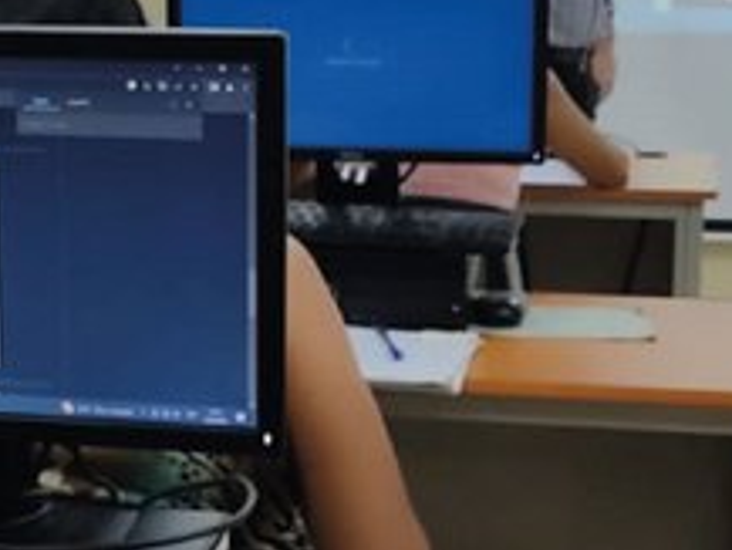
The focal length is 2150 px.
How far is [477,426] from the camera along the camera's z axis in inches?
116

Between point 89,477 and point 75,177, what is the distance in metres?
0.43

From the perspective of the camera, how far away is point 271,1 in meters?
3.20

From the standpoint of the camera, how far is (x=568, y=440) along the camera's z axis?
9.57ft

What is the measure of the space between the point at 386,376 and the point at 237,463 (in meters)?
0.51

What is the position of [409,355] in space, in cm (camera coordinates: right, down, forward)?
(5, 10, 279)

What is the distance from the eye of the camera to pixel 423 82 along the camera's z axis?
3.17 meters

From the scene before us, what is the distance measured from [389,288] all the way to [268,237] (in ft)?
4.06

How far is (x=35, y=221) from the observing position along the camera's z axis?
5.73ft

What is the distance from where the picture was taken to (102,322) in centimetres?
175

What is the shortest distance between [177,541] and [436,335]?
1.22 meters

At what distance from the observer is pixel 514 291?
3130 mm

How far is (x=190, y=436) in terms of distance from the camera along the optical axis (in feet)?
5.80

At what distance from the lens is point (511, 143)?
10.5 feet

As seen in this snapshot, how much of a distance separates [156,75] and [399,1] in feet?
4.85

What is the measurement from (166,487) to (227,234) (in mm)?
405

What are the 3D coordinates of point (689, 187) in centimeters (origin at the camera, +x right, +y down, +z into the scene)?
(59, -16, 412)

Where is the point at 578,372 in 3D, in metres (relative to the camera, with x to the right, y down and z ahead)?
(0.26, 0.12, 2.76)
